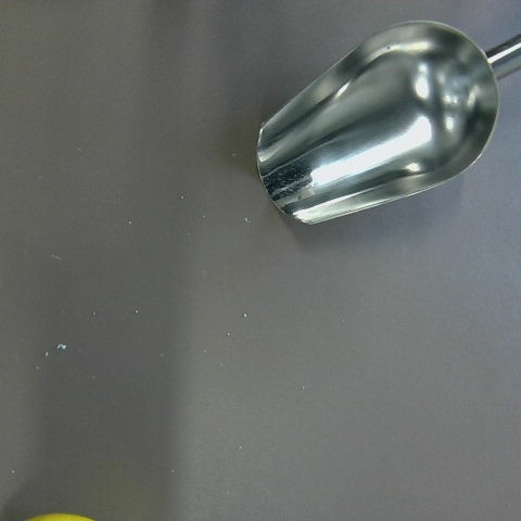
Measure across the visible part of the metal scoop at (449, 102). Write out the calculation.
True size ≈ 8.9 cm
Edge pixels: (395, 27), (483, 150)
Apparent size = √((483 - 395)² + (150 - 27)²) = 151 px
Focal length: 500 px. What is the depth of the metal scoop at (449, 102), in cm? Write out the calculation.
Depth = focal length · true size / apparent size = 500 · 8.9 / 151 = 29.5 cm
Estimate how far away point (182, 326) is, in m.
0.330
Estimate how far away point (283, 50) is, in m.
0.333
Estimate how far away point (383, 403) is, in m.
0.338
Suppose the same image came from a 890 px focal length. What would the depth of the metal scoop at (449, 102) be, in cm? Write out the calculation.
Depth = focal length · true size / apparent size = 890 · 8.9 / 151 = 52.5 cm
